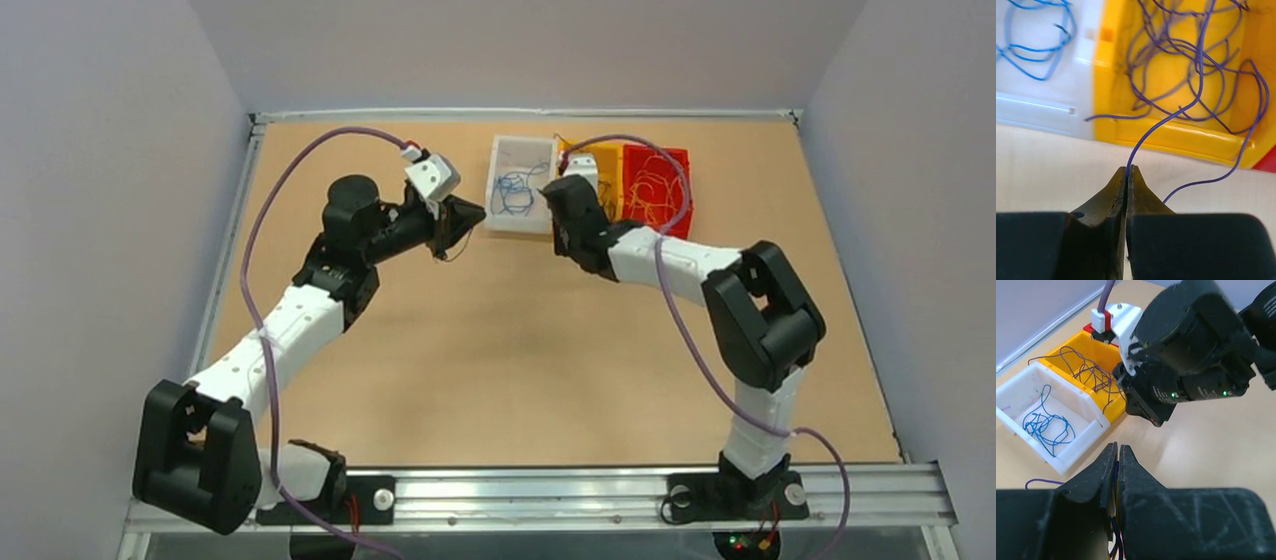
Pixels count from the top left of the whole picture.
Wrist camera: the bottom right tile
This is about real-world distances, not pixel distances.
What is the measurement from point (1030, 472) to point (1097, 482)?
1.138 feet

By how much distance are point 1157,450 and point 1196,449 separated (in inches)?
2.79

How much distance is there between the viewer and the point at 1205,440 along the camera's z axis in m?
0.423

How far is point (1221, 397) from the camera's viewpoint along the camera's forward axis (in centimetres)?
23.2

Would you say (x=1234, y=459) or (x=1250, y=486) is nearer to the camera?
(x=1250, y=486)

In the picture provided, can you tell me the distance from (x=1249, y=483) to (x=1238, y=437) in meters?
0.086

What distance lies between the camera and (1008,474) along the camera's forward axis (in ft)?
1.240

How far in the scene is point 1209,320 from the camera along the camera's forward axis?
17.1 centimetres

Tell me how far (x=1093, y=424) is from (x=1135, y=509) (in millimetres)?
359

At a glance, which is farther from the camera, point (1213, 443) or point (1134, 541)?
point (1213, 443)

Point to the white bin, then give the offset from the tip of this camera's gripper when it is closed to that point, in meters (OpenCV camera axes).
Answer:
(1079, 449), offset (-0.081, 0.030, 0.220)

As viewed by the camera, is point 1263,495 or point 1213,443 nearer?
point 1263,495

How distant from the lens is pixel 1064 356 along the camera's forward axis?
454 mm

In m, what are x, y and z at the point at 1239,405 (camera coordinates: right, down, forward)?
(0.210, -0.029, 0.467)

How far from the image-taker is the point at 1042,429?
0.424 meters

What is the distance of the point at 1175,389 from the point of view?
0.252m

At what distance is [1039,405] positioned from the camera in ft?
1.495

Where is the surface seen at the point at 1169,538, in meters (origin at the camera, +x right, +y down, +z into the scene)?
(0.004, 0.016, 0.030)
